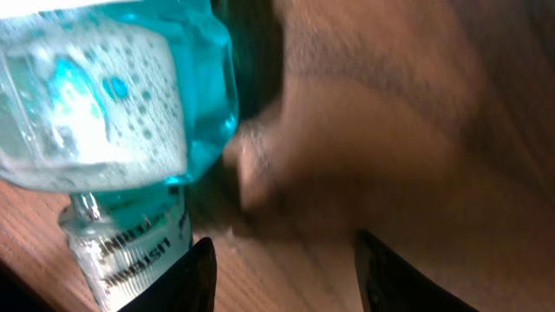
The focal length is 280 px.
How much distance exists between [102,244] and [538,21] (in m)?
0.119

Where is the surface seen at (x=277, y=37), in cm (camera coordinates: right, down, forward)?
(0.1, -3.3, 7.9)

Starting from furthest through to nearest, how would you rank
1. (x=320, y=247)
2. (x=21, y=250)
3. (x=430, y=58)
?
(x=21, y=250) → (x=320, y=247) → (x=430, y=58)

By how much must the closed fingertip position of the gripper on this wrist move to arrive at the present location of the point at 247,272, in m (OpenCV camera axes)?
(-0.011, 0.011, 0.015)

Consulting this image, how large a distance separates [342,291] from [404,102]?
0.072 m

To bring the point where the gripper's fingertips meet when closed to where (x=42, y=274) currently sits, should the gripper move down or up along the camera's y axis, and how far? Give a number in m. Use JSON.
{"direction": "down", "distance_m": 0.022}

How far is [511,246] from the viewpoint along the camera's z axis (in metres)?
0.088

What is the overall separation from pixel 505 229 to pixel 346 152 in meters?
0.055

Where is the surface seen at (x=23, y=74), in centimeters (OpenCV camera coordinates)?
(-4.6, -1.5, 5.1)

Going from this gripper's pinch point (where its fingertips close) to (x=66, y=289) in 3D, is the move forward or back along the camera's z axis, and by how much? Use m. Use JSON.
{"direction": "forward", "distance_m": 0.038}

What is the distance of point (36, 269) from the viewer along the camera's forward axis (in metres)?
0.132

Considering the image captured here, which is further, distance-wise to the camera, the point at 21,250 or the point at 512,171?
the point at 21,250

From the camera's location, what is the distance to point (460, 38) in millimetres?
71

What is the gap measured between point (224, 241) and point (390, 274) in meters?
0.061

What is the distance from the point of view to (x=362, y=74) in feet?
0.257

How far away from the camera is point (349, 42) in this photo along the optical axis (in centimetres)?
7.6

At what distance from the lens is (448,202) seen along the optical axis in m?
0.086

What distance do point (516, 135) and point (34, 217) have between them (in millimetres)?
179

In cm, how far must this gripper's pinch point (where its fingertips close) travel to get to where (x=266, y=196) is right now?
2.1

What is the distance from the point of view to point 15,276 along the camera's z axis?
136mm

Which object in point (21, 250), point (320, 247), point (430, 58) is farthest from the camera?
point (21, 250)

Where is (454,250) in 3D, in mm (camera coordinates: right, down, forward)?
(59, 32, 91)

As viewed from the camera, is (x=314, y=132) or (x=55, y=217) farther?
(x=55, y=217)

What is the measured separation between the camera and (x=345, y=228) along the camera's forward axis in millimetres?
96

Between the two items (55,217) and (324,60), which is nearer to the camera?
(324,60)

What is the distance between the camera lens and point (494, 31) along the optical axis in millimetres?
69
